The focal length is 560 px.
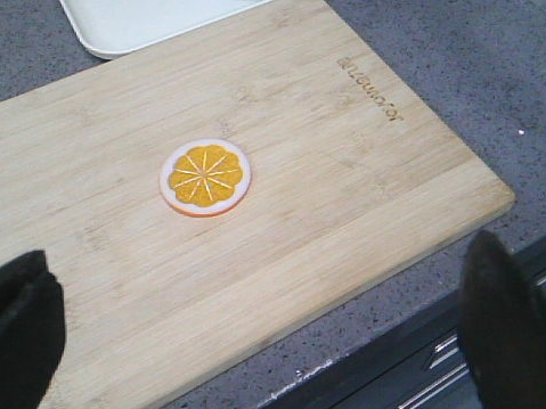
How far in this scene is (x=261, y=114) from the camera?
1.247 feet

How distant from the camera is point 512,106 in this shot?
38.5cm

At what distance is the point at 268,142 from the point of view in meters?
0.367

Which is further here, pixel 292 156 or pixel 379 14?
pixel 379 14

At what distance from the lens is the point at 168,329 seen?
30.0cm

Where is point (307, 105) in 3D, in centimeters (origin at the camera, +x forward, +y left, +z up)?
(38.2, -2.4, 6.8)

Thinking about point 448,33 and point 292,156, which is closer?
point 292,156

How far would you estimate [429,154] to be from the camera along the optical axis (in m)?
0.355

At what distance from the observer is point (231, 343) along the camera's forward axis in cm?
29.6

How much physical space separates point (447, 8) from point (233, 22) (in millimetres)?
173

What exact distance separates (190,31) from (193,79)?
0.052 m

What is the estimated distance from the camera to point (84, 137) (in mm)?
372

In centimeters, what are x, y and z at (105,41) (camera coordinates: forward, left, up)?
(44.0, 13.3, 12.9)

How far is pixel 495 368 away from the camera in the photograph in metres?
0.090

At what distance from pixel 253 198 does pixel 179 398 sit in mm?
120

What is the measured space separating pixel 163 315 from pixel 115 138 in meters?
0.131

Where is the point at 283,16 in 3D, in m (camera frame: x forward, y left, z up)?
(0.431, -0.008, 0.147)

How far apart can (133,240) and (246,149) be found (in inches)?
3.64

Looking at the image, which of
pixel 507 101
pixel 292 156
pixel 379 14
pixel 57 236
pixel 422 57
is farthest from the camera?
pixel 379 14

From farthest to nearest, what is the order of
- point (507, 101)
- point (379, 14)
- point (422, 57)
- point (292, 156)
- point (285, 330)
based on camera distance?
point (379, 14) > point (422, 57) > point (507, 101) > point (292, 156) > point (285, 330)

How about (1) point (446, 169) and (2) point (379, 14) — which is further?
(2) point (379, 14)

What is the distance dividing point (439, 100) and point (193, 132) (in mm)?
174

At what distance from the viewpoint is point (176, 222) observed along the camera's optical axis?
1.100 ft
